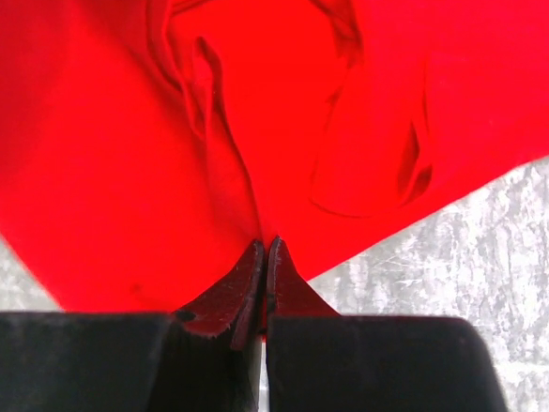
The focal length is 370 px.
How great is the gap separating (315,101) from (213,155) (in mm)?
59

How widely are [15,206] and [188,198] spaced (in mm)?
83

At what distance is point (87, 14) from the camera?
0.169 meters

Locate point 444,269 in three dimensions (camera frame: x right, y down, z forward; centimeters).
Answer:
(11.1, 4.1, 23.8)

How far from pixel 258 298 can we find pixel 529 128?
0.635 ft

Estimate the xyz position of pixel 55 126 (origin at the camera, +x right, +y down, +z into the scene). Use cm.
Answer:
(-10.5, -3.8, 17.8)

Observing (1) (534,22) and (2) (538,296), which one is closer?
(1) (534,22)

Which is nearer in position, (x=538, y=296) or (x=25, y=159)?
(x=25, y=159)

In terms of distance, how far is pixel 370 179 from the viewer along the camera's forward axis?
0.632 ft

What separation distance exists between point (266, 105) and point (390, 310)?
15.2 cm

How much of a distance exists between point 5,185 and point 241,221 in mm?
115

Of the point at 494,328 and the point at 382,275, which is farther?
the point at 494,328

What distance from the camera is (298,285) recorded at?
0.096 metres

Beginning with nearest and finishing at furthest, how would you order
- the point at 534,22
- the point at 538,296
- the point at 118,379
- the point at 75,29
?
1. the point at 118,379
2. the point at 75,29
3. the point at 534,22
4. the point at 538,296

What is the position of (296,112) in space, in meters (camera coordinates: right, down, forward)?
(0.011, -0.048, 0.189)

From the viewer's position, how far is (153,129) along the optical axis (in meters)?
0.184

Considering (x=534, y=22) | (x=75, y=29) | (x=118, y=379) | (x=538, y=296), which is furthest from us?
(x=538, y=296)

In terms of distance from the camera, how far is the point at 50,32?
169 millimetres

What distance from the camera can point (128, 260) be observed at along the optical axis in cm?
19.5

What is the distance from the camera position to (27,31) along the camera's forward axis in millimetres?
167

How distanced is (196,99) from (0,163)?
0.098 meters

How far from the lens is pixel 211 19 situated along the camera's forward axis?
17.6 centimetres

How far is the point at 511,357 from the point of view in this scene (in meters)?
0.265
